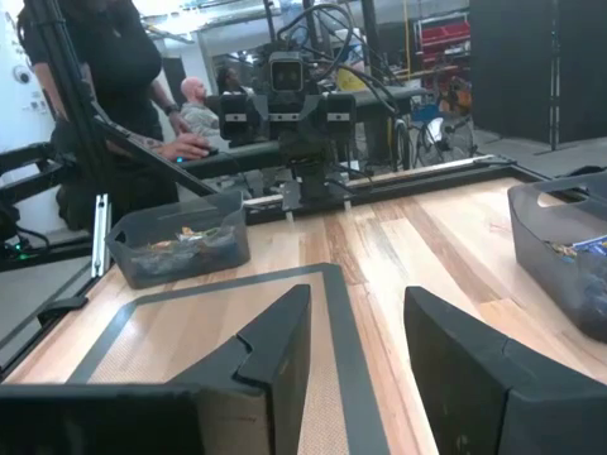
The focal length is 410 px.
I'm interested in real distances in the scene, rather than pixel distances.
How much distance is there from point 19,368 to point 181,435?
1.785 ft

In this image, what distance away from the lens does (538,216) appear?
45.5 cm

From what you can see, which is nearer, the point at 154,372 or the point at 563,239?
the point at 154,372

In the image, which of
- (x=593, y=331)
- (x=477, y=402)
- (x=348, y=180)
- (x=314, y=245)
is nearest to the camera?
(x=477, y=402)

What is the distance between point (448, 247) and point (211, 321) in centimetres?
31.2

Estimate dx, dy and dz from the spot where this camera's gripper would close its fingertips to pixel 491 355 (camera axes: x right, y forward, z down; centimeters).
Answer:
(1.6, -4.3, 0.2)

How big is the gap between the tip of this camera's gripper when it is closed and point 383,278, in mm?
393

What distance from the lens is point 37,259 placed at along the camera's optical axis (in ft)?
2.639

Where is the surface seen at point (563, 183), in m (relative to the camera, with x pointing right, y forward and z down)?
(0.311, 0.476, -0.052)

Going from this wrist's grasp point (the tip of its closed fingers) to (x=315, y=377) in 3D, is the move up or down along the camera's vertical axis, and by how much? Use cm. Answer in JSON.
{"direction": "down", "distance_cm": 11.0}

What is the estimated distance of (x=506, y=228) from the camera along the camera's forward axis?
0.550 m

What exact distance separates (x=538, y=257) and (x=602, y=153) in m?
3.817

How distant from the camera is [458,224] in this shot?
23.45 inches

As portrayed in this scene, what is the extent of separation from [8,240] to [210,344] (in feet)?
2.059

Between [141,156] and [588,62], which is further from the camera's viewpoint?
[588,62]

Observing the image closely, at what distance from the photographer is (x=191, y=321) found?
48.7 centimetres

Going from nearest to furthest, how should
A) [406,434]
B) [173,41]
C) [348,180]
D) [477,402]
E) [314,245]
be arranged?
[477,402]
[406,434]
[314,245]
[348,180]
[173,41]

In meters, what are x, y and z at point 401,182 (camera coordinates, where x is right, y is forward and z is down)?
(0.195, 0.808, -0.089)

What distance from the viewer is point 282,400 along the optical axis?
0.067 m

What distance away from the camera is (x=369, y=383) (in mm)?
333

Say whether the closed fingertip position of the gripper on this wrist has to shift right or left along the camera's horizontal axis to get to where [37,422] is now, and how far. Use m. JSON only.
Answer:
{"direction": "left", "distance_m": 0.038}

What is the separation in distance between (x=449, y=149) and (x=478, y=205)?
9.754 feet

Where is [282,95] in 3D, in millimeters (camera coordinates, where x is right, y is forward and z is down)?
(-29, 578, -185)

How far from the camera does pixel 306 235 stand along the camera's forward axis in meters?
0.672

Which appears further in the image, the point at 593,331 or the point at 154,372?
the point at 154,372

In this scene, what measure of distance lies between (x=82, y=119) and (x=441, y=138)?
3.364m

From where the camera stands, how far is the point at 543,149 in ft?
12.146
